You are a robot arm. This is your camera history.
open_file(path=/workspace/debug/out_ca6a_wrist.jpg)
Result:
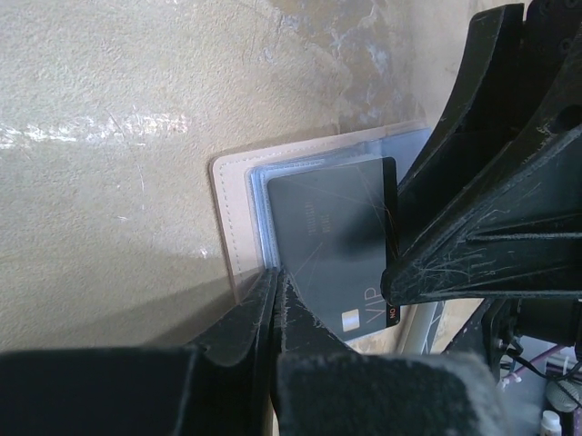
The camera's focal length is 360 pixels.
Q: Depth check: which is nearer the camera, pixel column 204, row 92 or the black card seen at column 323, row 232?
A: pixel column 204, row 92
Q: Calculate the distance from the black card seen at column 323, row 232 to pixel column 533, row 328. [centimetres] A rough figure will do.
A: 39
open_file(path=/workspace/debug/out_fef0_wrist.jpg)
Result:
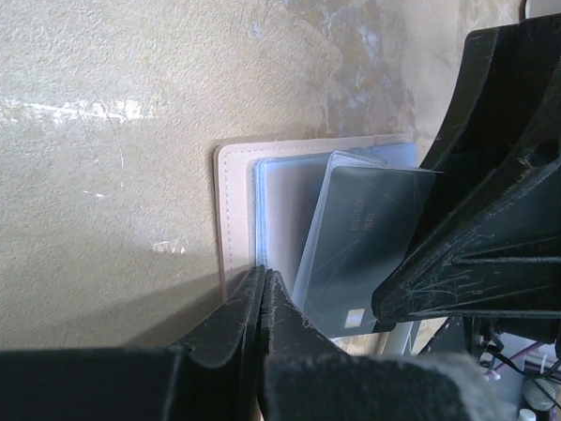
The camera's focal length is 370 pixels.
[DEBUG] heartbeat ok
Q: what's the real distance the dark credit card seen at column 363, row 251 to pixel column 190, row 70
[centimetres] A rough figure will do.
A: 10
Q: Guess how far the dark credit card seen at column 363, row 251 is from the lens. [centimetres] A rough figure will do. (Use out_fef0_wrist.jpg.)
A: 16
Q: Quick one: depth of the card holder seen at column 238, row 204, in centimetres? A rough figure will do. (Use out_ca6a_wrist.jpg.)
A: 14
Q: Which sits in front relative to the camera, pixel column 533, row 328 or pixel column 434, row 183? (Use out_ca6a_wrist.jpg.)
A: pixel column 434, row 183
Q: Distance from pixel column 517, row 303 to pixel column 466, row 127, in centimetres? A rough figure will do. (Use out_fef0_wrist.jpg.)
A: 7
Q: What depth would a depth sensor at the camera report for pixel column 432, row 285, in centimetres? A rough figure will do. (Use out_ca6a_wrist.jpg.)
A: 13
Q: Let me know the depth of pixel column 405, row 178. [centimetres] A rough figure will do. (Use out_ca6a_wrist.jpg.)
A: 16
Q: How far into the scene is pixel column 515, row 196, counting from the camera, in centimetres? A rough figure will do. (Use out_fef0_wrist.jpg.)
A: 12
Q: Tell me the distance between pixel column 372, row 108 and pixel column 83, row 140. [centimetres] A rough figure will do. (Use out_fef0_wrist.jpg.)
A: 16
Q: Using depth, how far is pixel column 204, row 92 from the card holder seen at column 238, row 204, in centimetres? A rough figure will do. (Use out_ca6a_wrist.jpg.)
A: 4
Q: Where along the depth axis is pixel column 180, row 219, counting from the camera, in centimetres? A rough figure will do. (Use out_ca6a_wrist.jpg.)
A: 12
